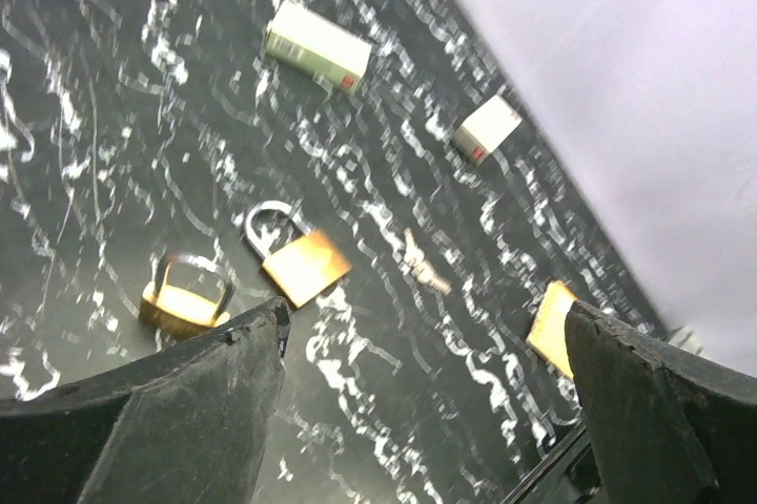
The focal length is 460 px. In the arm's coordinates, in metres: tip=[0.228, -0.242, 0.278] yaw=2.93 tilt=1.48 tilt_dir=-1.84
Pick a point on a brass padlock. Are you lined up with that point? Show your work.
Brass padlock: at (307, 265)
Where the gripper would land if lowered vertically: (239, 446)
Error right in the picture ≈ 0.019 m
Error up in the picture ≈ 0.152 m
Picture right, in the arm's axes = (cos(yaw), sin(yaw)) = (cos(2.93), sin(2.93)) = (-0.978, 0.210)
Picture up, in the arm's axes = (-sin(yaw), cos(yaw)) = (-0.210, -0.978)
Move = error right × picture right + error up × picture up = 0.019 × (-0.978, 0.210) + 0.152 × (-0.210, -0.978) = (-0.051, -0.145) m
New position = tip + move = (0.228, -0.242) + (-0.051, -0.145) = (0.177, -0.387) m
Length of the move = √((-0.051)² + (-0.145)²) = 0.154 m
Lined up (within 0.02 m)? 0.154 ≥ 0.02, so no
